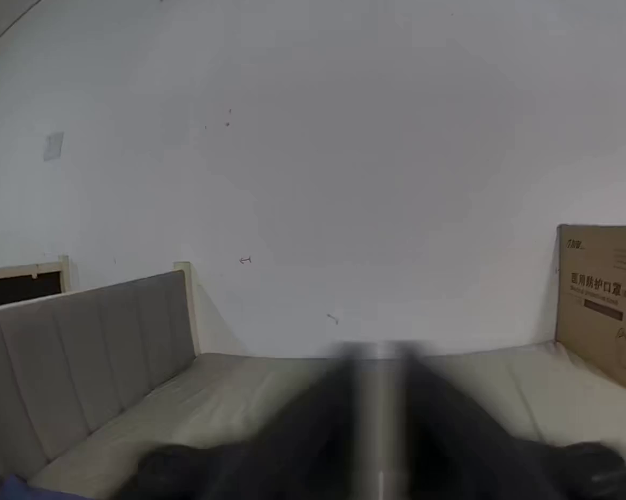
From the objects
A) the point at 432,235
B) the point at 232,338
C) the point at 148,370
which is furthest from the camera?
the point at 232,338

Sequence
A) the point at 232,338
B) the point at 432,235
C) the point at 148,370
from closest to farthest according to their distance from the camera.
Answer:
1. the point at 148,370
2. the point at 432,235
3. the point at 232,338

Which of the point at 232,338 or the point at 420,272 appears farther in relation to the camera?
the point at 232,338

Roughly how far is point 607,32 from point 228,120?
6.330ft

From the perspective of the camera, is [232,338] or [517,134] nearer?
[517,134]

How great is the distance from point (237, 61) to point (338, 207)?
78.4 centimetres

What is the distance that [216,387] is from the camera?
935 mm

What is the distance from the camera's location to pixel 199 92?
117.6 cm

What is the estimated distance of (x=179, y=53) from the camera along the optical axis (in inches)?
46.74

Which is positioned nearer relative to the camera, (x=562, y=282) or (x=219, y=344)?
(x=562, y=282)

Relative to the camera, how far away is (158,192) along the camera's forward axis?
4.074 ft

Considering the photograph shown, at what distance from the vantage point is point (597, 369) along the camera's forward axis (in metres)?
0.647

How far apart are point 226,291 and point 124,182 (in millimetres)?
729

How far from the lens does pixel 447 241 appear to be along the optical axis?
40.77 inches

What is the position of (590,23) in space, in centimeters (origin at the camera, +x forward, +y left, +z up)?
(75.1, -131.9, 112.9)

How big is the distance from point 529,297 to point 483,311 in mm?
206

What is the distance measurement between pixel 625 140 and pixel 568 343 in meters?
0.992

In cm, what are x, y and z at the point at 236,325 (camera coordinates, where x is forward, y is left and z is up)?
(121.3, 31.6, -30.5)

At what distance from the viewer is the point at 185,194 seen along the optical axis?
47.83 inches

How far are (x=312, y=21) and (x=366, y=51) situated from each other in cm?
29.3

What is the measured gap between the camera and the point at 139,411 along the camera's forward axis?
0.744 metres

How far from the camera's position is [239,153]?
1.157 meters

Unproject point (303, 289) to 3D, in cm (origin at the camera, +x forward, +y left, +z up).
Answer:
(114.8, 3.7, -14.8)
